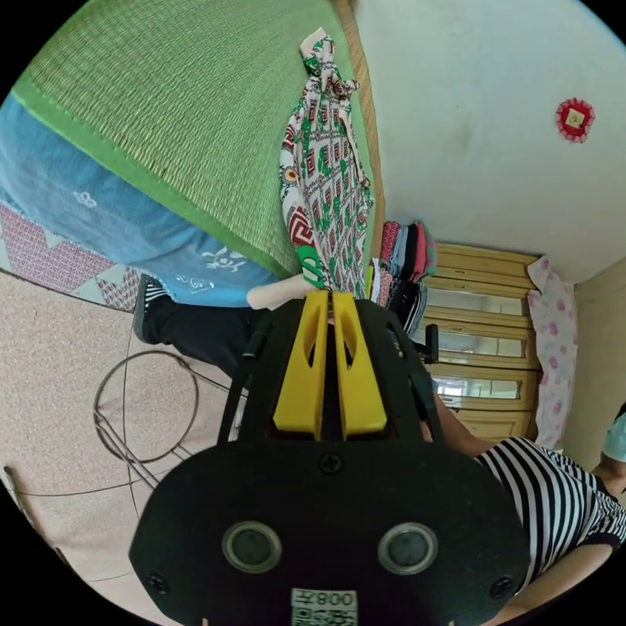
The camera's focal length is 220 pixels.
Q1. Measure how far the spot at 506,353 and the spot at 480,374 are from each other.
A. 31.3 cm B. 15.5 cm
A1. A

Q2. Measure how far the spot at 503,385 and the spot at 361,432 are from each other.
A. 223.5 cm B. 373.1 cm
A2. A

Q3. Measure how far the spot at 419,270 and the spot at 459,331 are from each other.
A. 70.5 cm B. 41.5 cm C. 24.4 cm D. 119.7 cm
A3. A

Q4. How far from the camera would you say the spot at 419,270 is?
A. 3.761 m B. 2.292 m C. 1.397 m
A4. C

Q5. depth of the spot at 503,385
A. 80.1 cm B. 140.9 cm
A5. B

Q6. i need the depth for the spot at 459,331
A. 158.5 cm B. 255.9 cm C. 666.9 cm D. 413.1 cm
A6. A

